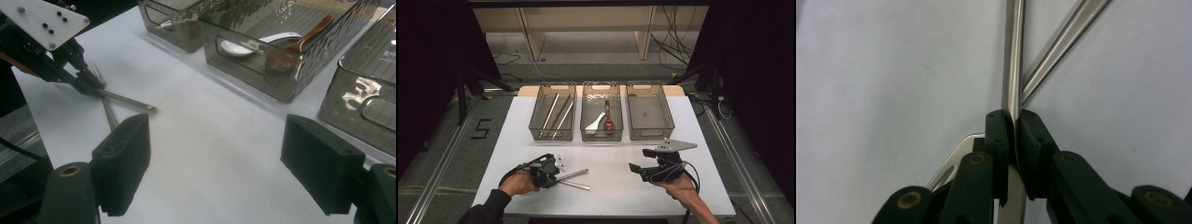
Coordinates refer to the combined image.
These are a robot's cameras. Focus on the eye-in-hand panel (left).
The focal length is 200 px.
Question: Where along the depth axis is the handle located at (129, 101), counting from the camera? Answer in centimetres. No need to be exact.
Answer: 30 centimetres

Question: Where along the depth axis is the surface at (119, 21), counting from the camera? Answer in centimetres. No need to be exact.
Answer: 49 centimetres

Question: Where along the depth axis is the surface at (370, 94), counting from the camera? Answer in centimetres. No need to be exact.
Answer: 17 centimetres

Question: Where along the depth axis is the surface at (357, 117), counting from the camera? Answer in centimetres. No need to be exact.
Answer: 19 centimetres

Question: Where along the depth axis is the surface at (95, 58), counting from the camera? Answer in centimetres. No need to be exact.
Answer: 40 centimetres

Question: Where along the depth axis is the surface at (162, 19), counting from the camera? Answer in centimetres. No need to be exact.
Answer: 36 centimetres

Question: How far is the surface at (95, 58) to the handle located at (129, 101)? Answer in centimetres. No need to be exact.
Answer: 17 centimetres

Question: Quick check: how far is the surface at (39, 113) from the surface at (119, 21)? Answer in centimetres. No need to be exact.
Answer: 28 centimetres

